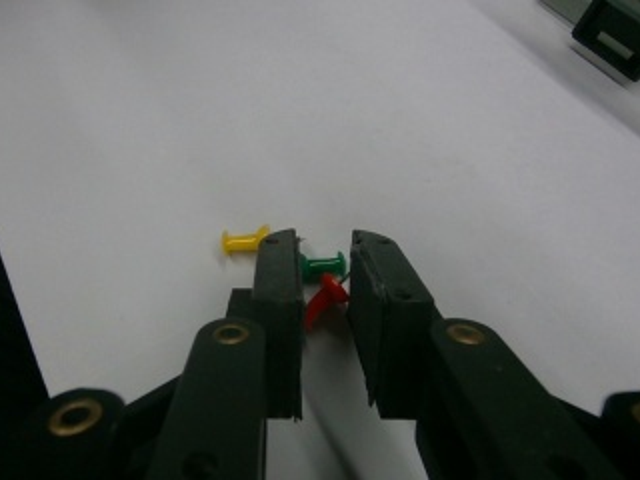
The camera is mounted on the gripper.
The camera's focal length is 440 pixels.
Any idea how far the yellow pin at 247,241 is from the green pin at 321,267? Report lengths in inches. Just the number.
1
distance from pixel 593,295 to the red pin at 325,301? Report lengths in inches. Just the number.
3
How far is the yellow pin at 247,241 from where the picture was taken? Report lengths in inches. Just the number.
5
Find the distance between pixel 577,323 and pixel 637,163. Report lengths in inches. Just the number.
2
